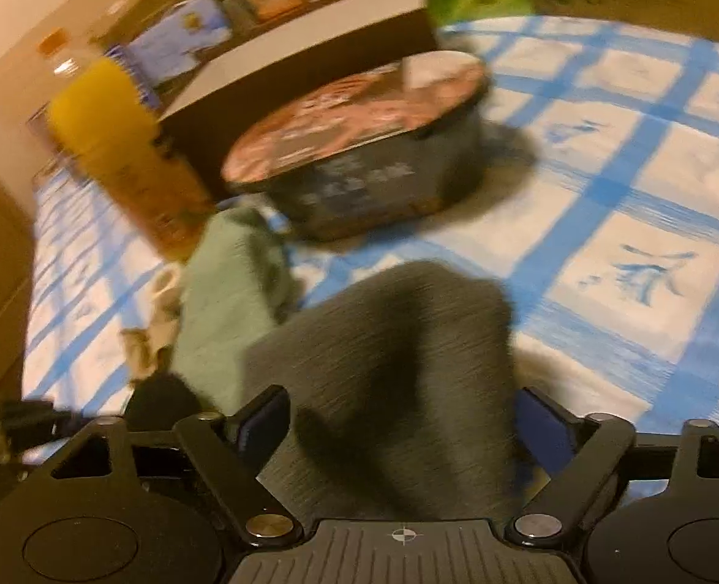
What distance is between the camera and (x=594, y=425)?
87 millimetres

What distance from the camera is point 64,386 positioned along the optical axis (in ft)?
1.39

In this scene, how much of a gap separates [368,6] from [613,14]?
0.32 metres

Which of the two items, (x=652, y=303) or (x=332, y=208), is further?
(x=332, y=208)

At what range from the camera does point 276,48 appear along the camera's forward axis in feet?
1.93

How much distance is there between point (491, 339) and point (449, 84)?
0.21 metres

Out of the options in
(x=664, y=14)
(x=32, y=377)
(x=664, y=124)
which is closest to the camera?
(x=664, y=124)

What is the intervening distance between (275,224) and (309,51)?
0.16 m

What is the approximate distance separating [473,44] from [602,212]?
0.36 metres

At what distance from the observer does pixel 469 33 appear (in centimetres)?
53.5

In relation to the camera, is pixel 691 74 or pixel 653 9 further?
pixel 653 9

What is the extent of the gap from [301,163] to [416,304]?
17.1 centimetres

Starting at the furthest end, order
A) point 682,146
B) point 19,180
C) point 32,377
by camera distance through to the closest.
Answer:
point 19,180 > point 32,377 > point 682,146

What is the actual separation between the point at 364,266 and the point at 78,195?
0.90 m

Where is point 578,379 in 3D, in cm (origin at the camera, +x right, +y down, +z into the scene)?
(10.9, 4.4, 20.8)

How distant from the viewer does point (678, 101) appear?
0.969ft

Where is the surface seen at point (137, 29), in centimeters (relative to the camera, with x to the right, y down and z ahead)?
(-77.5, -87.4, 123.8)

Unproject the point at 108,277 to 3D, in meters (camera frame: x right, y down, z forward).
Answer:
(-0.324, -0.018, 0.528)

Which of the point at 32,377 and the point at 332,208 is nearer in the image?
the point at 332,208

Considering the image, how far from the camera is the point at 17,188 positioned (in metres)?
1.47

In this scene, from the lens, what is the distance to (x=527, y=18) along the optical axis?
0.50m

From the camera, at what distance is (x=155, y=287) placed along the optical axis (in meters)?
0.43

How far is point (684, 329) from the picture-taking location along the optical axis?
192mm
